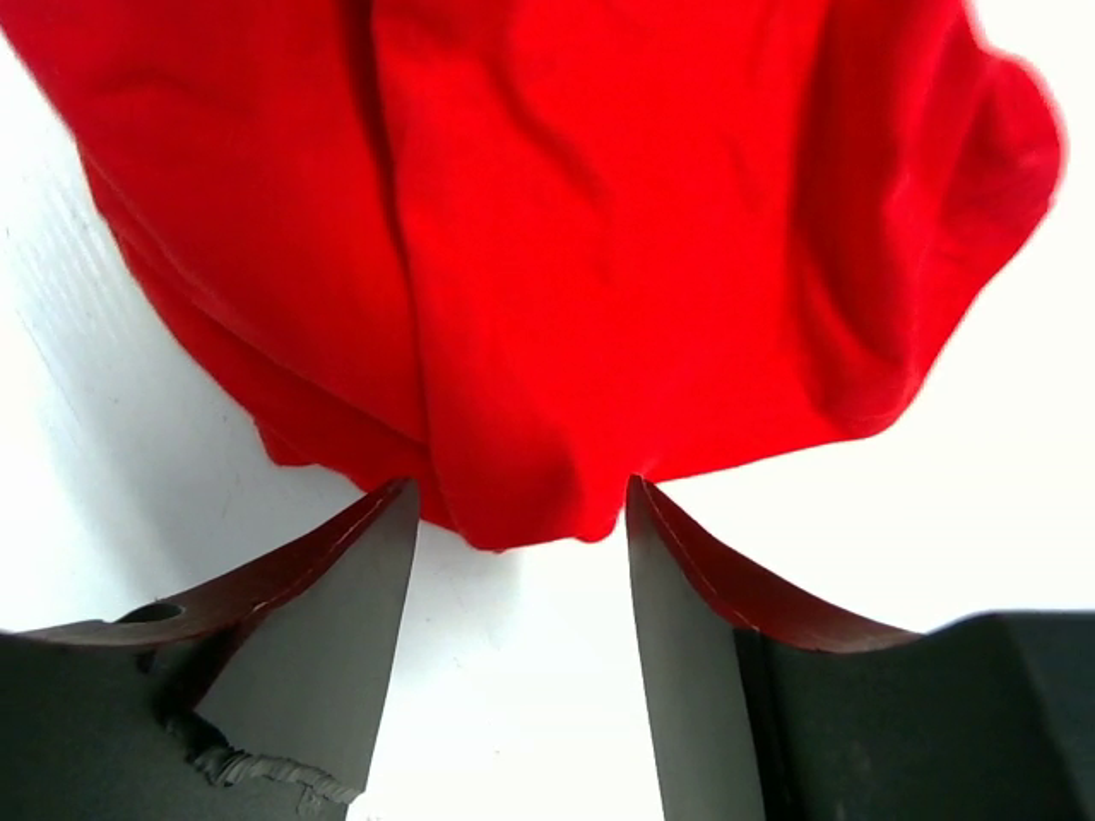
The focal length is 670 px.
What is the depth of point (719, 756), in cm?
7.1
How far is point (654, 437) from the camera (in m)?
0.199
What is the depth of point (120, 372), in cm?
18.0
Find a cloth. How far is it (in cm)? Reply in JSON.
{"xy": [515, 255], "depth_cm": 16.5}
